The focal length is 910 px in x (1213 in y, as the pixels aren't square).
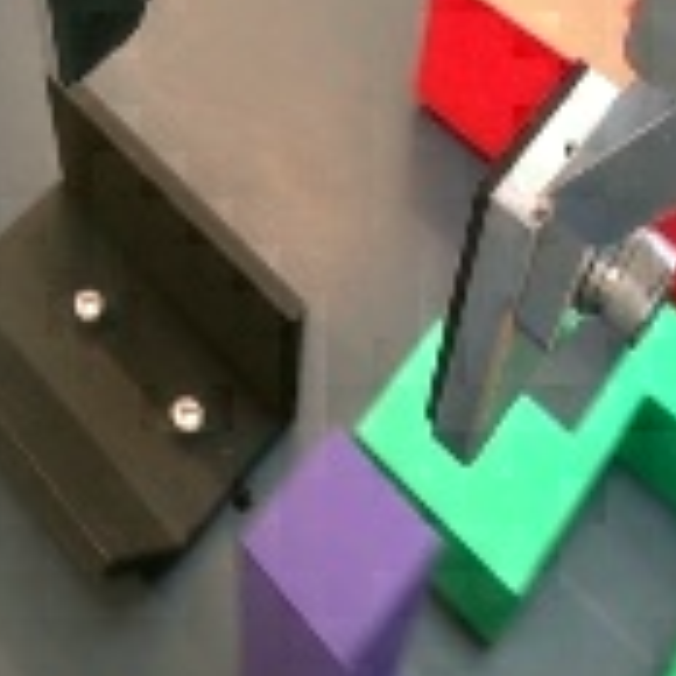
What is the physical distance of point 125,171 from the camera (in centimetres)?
30.7

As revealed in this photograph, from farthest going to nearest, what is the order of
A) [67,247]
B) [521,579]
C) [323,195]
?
[323,195] → [67,247] → [521,579]

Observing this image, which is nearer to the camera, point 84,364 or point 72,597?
point 72,597

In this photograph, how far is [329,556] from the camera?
189 mm

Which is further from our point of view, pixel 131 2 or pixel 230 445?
pixel 230 445

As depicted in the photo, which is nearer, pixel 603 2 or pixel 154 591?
pixel 154 591

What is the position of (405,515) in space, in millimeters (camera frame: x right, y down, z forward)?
(14, 28, 195)

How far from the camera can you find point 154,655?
0.908 ft

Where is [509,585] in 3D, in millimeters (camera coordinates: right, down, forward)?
(49, 53, 267)

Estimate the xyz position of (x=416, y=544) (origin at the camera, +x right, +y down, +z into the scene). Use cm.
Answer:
(1.6, 3.2, 19.2)

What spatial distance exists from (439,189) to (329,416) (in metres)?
0.093

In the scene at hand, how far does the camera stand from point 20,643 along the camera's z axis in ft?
0.898

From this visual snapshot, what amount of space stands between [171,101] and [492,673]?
0.215m

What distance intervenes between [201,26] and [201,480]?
176 millimetres

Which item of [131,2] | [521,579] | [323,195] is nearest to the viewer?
[131,2]

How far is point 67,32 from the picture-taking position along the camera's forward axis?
0.180 meters

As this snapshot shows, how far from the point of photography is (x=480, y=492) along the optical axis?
278 mm

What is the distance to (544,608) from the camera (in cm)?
29.7

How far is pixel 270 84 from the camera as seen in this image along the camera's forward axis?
0.391m

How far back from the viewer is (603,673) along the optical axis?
29.0 centimetres

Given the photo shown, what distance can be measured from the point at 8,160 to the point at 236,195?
9.5 centimetres

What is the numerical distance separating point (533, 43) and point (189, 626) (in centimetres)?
19.4

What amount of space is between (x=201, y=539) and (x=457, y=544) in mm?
83
